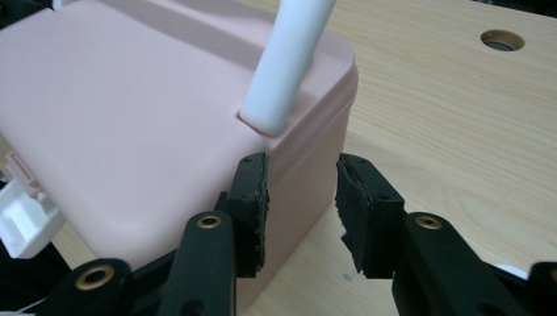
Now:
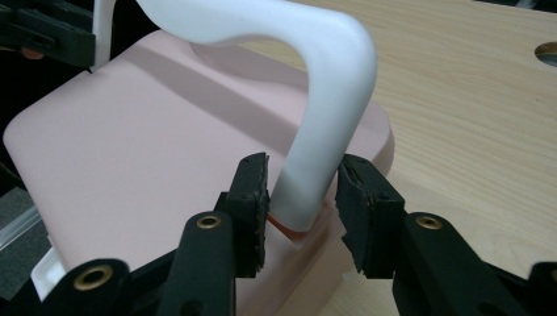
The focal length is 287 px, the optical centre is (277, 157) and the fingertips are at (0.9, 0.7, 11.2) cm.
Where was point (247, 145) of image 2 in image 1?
[218, 66]
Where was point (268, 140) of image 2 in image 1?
[235, 57]
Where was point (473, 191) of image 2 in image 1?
[427, 152]
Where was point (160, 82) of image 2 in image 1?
[129, 18]
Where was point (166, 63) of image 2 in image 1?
[135, 3]
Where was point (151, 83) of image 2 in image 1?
[119, 19]
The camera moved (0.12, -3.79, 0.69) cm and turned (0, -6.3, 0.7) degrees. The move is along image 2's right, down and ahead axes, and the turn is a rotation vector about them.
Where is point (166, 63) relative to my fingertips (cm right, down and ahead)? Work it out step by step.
Match in image 1: (135, 3)
Lens distortion: small
With the camera's turn undone = (135, 3) rotated by (0, 6.3, -0.7) degrees = (171, 12)
Shift in y = 12 - 63 = -51 px
Pixels from centre = 12 - 157 = -145 px
Depth = (focal length × move down - pixels from centre × move ahead) / shift = (287 × (-3.79) - (-145) × 0.69) / (-51) = (-1087.73 - (-100.05)) / (-51) = -987.68 / (-51) = 19.4 cm
Right of the camera = (x - centre x) × depth / focal length = (166 - 277) × 19.4 / 287 = -7.5 cm
Down from the camera = (y - centre y) × depth / focal length = (63 - 157) × 19.4 / 287 = -6.4 cm
Offset = (right, down, depth) - fingertips = (-7.5, -6.4, 19.4) - (0.9, 0.7, 11.2) = (-8.4, -7.1, 8.2) cm
If I closed now, would that point be between the fingertips? no
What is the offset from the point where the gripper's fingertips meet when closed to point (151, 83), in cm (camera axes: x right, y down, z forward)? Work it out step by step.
Match in image 1: (119, 19)
Lens distortion: small
With the camera's turn undone = (119, 19) rotated by (0, 6.3, -0.7) degrees = (156, 28)
Shift in y = 28 - 83 = -55 px
Pixels from centre = 28 - 157 = -129 px
Depth = (focal length × move down - pixels from centre × move ahead) / shift = (287 × (-3.79) - (-129) × 0.69) / (-55) = (-1087.73 - (-89.01)) / (-55) = -998.72 / (-55) = 18.2 cm
Right of the camera = (x - centre x) × depth / focal length = (151 - 277) × 18.2 / 287 = -8.0 cm
Down from the camera = (y - centre y) × depth / focal length = (83 - 157) × 18.2 / 287 = -4.7 cm
Offset = (right, down, depth) - fingertips = (-8.0, -4.7, 18.2) - (0.9, 0.7, 11.2) = (-8.9, -5.4, 7.0) cm
If I closed now, would that point be between the fingertips? no
